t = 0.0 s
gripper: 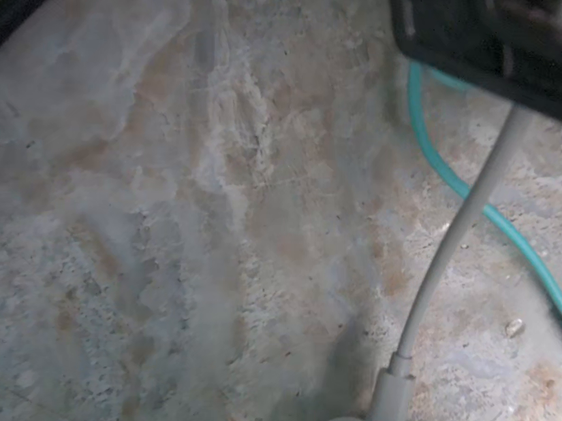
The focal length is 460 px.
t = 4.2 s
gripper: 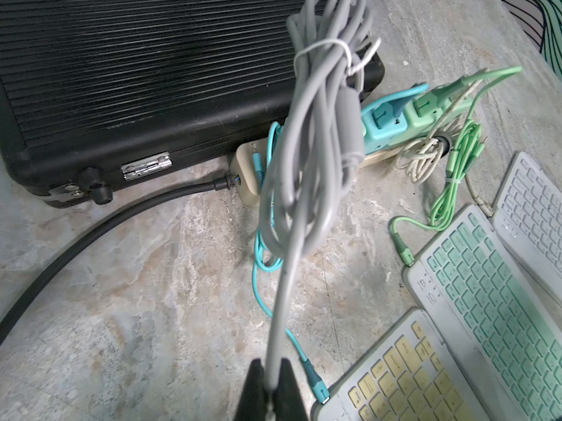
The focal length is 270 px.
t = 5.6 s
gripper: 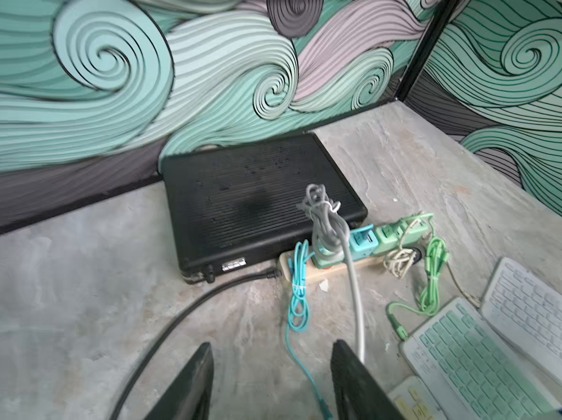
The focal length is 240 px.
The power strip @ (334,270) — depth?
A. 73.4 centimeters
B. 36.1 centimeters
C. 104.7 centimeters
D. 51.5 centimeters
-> B
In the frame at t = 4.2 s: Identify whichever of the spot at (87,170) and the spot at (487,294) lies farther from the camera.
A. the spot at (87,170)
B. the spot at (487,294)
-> B
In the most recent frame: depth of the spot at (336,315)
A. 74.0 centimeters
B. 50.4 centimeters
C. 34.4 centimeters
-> C
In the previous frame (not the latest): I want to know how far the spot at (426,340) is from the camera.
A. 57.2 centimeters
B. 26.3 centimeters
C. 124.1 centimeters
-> B
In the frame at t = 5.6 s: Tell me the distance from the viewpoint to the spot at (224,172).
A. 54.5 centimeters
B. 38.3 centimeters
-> B
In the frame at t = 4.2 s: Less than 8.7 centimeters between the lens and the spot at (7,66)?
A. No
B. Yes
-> A
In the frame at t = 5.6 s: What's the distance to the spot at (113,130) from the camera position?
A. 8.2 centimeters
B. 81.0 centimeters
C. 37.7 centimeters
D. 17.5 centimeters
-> C
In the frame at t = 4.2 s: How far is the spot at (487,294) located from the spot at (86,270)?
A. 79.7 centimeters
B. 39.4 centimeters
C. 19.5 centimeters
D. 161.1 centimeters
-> B
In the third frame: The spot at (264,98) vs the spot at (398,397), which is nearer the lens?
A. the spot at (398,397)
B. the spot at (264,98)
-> A
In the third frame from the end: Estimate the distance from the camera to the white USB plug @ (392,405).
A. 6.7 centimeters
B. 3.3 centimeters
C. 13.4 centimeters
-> C
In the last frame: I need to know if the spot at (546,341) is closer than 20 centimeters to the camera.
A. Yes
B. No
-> B
